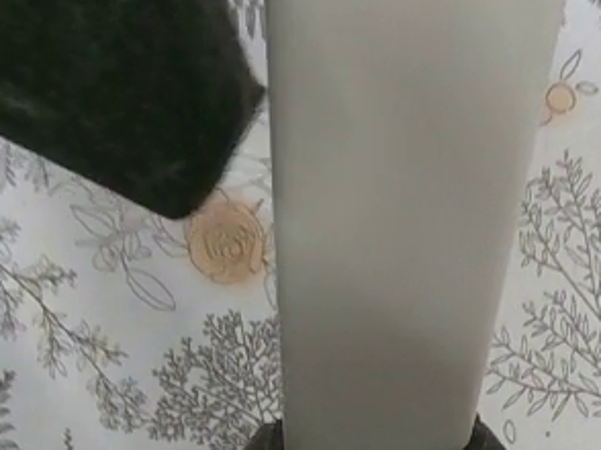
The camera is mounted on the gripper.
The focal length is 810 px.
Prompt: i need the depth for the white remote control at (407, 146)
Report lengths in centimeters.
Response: approximately 8.6 centimeters

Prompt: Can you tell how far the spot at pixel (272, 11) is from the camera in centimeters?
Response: approximately 7.8 centimeters

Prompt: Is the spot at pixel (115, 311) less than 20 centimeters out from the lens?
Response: nope

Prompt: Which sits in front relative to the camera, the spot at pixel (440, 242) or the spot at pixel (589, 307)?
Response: the spot at pixel (440, 242)

